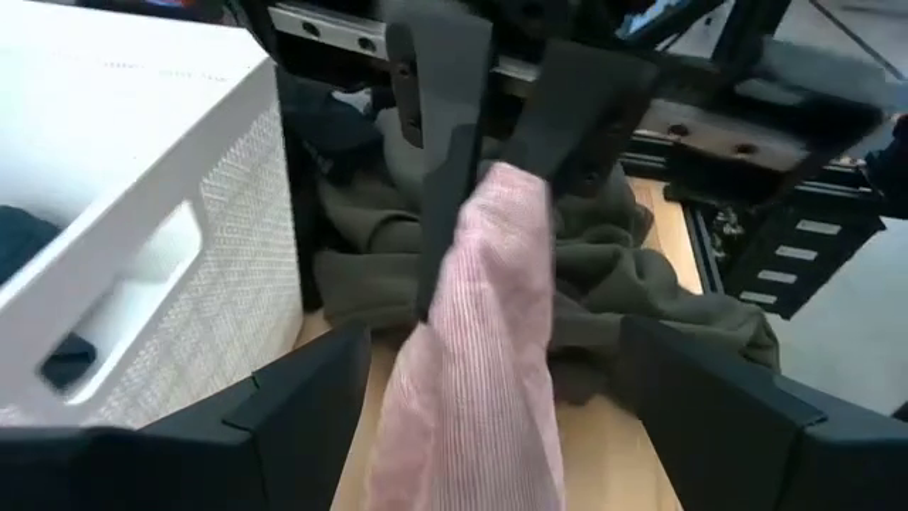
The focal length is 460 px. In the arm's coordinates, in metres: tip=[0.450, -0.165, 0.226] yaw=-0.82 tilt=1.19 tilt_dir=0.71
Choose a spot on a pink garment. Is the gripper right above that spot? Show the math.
Pink garment: pixel (468, 447)
Where the gripper would land: (500, 341)
Offset right in the picture ≈ -0.007 m
Offset up in the picture ≈ -0.022 m
Picture right, in the arm's axes = (cos(yaw), sin(yaw)) = (cos(-0.82), sin(-0.82)) = (0.682, -0.731)
Picture up, in the arm's axes = (-sin(yaw), cos(yaw)) = (0.731, 0.682)
Move = offset right * picture right + offset up * picture up = -0.007 * (0.682, -0.731) + (-0.022) * (0.731, 0.682) = (-0.021, -0.010) m
New position = tip + move = (0.450, -0.165) + (-0.021, -0.010) = (0.429, -0.175) m
Length of the move = sqrt((-0.021)^2 + (-0.010)^2) = 0.023 m
Lined up (within 0.02 m)? 0.023 >= 0.02, so no
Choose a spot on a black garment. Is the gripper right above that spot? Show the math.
Black garment: pixel (26, 233)
Where the gripper would land: (500, 341)
Offset right in the picture ≈ -0.311 m
Offset up in the picture ≈ 0.190 m
Picture right, in the arm's axes = (cos(yaw), sin(yaw)) = (cos(-0.82), sin(-0.82)) = (0.682, -0.731)
Picture up, in the arm's axes = (-sin(yaw), cos(yaw)) = (0.731, 0.682)
Move = offset right * picture right + offset up * picture up = -0.311 * (0.682, -0.731) + 0.190 * (0.731, 0.682) = (-0.073, 0.357) m
New position = tip + move = (0.450, -0.165) + (-0.073, 0.357) = (0.377, 0.192) m
Length of the move = sqrt((-0.073)^2 + 0.357^2) = 0.364 m
Lined up (within 0.02 m)? 0.364 >= 0.02, so no
